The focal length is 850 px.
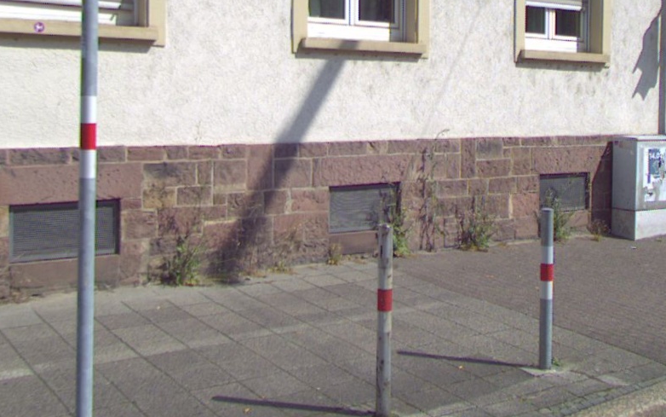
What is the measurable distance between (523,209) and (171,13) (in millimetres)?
4229

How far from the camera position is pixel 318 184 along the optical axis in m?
7.34

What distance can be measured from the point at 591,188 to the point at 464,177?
5.69 ft

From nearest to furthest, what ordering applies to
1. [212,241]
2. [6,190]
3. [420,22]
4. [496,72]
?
[6,190]
[212,241]
[420,22]
[496,72]

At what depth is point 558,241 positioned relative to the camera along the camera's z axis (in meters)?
8.77

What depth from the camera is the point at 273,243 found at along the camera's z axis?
23.1 feet

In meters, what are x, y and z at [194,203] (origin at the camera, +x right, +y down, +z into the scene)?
(-1.09, -0.05, 6.69)

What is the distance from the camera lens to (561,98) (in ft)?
29.7

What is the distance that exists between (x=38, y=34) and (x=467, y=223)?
14.4 feet

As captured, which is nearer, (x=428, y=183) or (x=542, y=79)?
(x=428, y=183)

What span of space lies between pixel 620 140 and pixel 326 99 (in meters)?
3.89

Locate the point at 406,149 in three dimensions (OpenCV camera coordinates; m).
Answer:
(0.68, -0.53, 7.85)

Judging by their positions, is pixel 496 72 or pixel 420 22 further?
pixel 496 72

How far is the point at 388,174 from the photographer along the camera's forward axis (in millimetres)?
7751

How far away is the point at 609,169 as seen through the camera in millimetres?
9513

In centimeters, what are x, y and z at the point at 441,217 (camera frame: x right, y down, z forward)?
(104, 7, 815)

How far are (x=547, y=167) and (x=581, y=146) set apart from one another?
1.86 feet

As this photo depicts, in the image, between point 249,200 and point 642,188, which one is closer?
point 249,200

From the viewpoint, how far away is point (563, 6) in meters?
9.55

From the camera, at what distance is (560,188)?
359 inches

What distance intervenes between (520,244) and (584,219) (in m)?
1.19

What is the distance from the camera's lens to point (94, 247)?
6.36 m

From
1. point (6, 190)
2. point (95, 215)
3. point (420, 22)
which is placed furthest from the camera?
point (420, 22)
